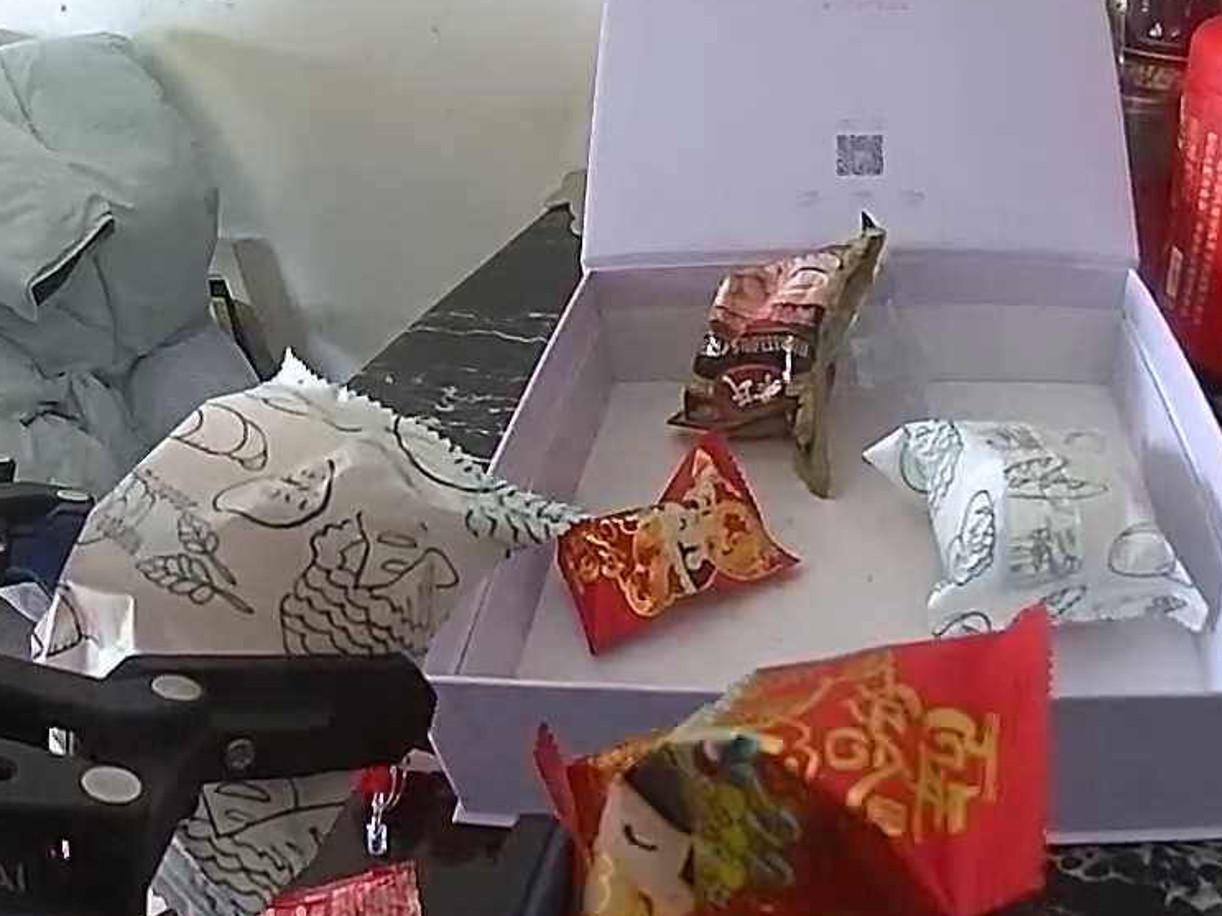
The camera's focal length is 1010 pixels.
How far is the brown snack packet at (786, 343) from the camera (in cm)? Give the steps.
True size ≈ 4.8 cm
Endpoints: (706, 325), (838, 355)
Size in the image = sqrt((838 - 706)^2 + (355 - 325)^2) = 135 px
Depth = focal length * true size / size in the image = 1010 * 4.8 / 135 = 35.9 cm
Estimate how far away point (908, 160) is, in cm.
37.8
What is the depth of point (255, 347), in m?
0.935
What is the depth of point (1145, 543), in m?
0.271
